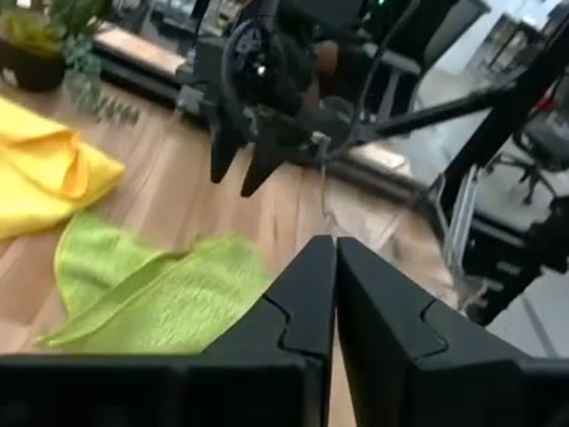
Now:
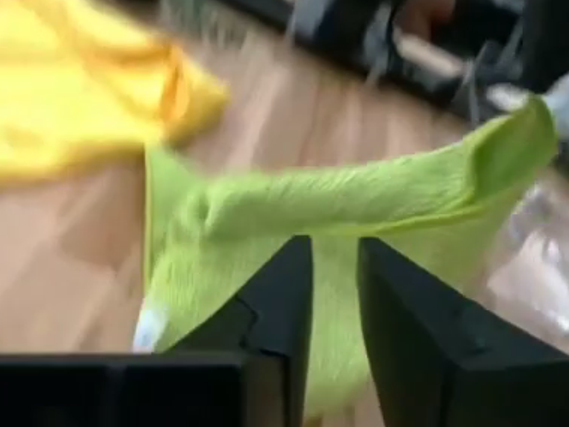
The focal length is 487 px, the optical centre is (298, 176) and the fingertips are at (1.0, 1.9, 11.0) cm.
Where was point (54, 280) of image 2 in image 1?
out of view
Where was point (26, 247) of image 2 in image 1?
out of view
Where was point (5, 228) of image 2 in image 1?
out of view
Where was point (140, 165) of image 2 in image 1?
[47, 236]
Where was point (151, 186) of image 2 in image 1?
[58, 253]
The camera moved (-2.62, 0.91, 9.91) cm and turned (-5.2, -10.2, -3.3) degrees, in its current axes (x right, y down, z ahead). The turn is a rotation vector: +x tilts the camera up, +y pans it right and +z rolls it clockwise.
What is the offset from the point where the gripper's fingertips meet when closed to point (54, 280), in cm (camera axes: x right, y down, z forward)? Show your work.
In image 1: out of view, so can't triangulate
Depth: about 25.0 cm
Right of the camera = (x - centre x) * depth / focal length = (54 - 298) * 25.0 / 487 = -12.5 cm
Down from the camera = (y - centre y) * depth / focal length = (280 - 176) * 25.0 / 487 = 5.3 cm
From the fingertips = (right, down, depth) - fingertips = (-12.5, 5.3, 25.0) - (1.0, 1.9, 11.0) = (-13.5, 3.4, 14.0) cm
Between the fingers? no
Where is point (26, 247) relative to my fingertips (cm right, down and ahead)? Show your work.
In image 1: out of view, so can't triangulate
Depth: about 25.6 cm
Right of the camera = (x - centre x) * depth / focal length = (26 - 298) * 25.6 / 487 = -14.3 cm
Down from the camera = (y - centre y) * depth / focal length = (247 - 176) * 25.6 / 487 = 3.7 cm
From the fingertips = (right, down, depth) - fingertips = (-14.3, 3.7, 25.6) - (1.0, 1.9, 11.0) = (-15.3, 1.8, 14.6) cm
Between the fingers? no
